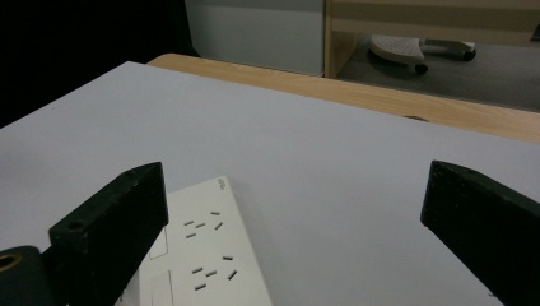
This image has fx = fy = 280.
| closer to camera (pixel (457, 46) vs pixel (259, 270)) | Pixel (259, 270). |
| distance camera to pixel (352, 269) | 21 centimeters. |
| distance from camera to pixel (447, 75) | 151 centimeters. |
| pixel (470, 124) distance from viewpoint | 35 centimeters. |
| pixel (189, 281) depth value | 19 centimeters. |
